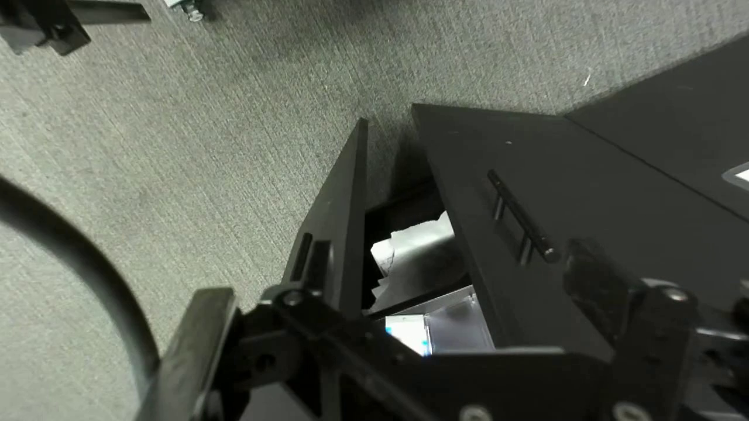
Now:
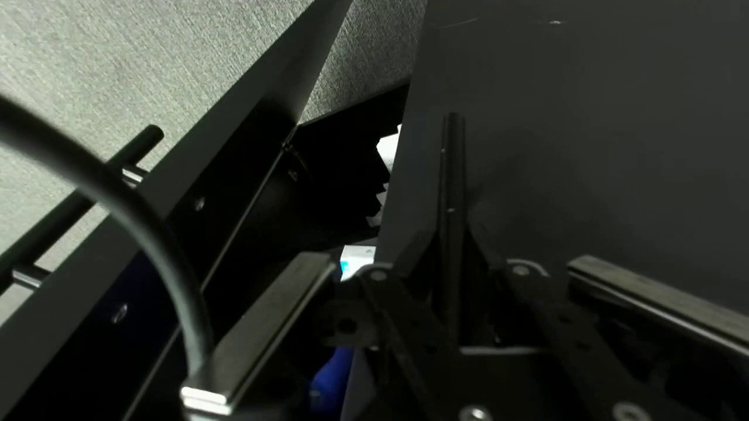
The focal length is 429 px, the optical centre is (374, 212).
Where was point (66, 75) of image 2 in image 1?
[90, 202]
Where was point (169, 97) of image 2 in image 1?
[185, 217]
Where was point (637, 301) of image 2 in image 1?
on the gripper
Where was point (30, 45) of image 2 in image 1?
[62, 177]
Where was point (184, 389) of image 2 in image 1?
on the gripper
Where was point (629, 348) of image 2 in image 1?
on the gripper
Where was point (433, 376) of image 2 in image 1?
on the gripper
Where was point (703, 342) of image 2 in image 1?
on the gripper
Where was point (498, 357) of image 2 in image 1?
on the gripper
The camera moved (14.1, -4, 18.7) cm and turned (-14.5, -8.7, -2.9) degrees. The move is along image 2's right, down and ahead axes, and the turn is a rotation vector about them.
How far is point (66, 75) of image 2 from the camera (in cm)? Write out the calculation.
Same point in image 1: (90, 202)
Lens distortion: small
With the camera's turn undone = (90, 202) rotated by (14.5, 8.7, 2.9) degrees = (170, 83)
Disparity in x = 170 - 66 = 104 px
Pixels from centre = 170 - 374 = -204 px
Depth = (focal length · move right - pixels from centre · move ahead) / disparity = (429 · 14.1 - (-204) · 18.7) / 104 = (6048.9 - (-3814.8)) / 104 = 9863.7 / 104 = 94.8 cm
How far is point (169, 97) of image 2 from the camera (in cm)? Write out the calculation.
Same point in image 1: (185, 217)
Lens distortion: small
With the camera's turn undone = (185, 217) rotated by (14.5, 8.7, 2.9) degrees = (257, 101)
Disparity in x = 257 - 169 = 88 px
Pixels from centre = 257 - 374 = -117 px
Depth = (focal length · move right - pixels from centre · move ahead) / disparity = (429 · 14.1 - (-117) · 18.7) / 88 = (6048.9 - (-2187.9)) / 88 = 8236.8 / 88 = 93.6 cm
